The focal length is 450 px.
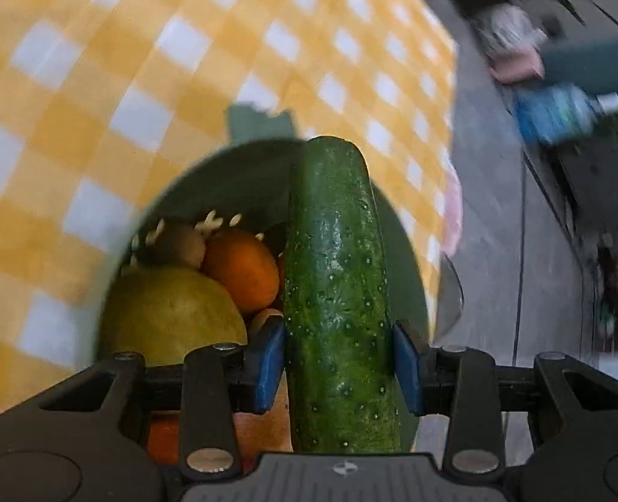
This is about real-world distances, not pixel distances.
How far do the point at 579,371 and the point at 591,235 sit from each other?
379.6 cm

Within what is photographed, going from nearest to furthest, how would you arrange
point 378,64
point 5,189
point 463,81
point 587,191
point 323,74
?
1. point 5,189
2. point 323,74
3. point 378,64
4. point 463,81
5. point 587,191

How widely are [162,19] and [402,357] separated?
19.4 cm

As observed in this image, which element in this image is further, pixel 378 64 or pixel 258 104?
pixel 378 64

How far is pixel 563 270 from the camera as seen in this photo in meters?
2.732

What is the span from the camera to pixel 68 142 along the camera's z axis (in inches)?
6.53

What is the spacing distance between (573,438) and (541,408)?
25 millimetres

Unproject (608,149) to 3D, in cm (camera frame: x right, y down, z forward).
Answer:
(175.5, -58.1, 218.3)

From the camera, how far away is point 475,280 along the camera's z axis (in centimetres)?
150.9

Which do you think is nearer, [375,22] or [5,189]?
[5,189]

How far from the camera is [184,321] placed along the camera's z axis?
15.6cm

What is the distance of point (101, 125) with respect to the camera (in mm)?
177

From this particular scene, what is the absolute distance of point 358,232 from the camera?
0.150 metres

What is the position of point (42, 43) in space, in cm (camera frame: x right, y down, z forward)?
(-11.6, -8.6, 15.3)

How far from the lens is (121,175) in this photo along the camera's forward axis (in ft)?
0.606

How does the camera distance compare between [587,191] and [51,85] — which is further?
[587,191]

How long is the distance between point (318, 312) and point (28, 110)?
0.141 metres

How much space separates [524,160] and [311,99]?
2172 millimetres

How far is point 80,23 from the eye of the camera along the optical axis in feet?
0.544

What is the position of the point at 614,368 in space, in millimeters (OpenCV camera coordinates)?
(2882, 1190, 3494)

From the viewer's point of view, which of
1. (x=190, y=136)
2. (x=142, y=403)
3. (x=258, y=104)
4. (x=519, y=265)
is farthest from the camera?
(x=519, y=265)

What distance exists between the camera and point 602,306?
14.008 ft

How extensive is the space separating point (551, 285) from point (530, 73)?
1290 mm
